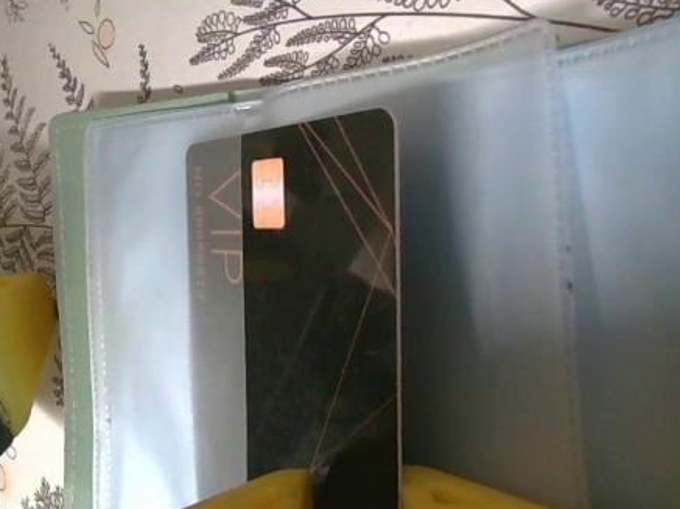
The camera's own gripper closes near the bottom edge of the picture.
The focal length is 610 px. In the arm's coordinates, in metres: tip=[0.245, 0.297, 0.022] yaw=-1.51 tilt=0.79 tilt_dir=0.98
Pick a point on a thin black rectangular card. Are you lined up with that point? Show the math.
Thin black rectangular card: at (319, 310)
Going straight down, the gripper lands at: (354, 495)
Offset right in the image ~ -0.003 m
Offset up in the image ~ 0.029 m
Image right, in the arm's axes = (cos(yaw), sin(yaw)) = (cos(-1.51), sin(-1.51)) = (0.061, -0.998)
Image up, in the arm's axes = (-sin(yaw), cos(yaw)) = (0.998, 0.061)
Move = offset right * image right + offset up * image up = -0.003 * (0.061, -0.998) + 0.029 * (0.998, 0.061) = (0.029, 0.005) m
Goal = tip + move = (0.245, 0.297) + (0.029, 0.005) = (0.274, 0.302) m
Distance to move = sqrt(0.029**2 + 0.005**2) = 0.029 m
Lined up (within 0.02 m)? 0.029 >= 0.02, so no
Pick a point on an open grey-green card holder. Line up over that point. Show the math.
Open grey-green card holder: at (80, 234)
Going straight down, the gripper lands at: (354, 495)
Offset right in the image ~ -0.091 m
Offset up in the image ~ 0.046 m
Image right, in the arm's axes = (cos(yaw), sin(yaw)) = (cos(-1.51), sin(-1.51)) = (0.061, -0.998)
Image up, in the arm's axes = (-sin(yaw), cos(yaw)) = (0.998, 0.061)
Move = offset right * image right + offset up * image up = -0.091 * (0.061, -0.998) + 0.046 * (0.998, 0.061) = (0.040, 0.094) m
Goal = tip + move = (0.245, 0.297) + (0.040, 0.094) = (0.285, 0.391) m
Distance to move = sqrt(0.040**2 + 0.094**2) = 0.102 m
Lined up already (within 0.02 m)? 0.102 >= 0.02, so no
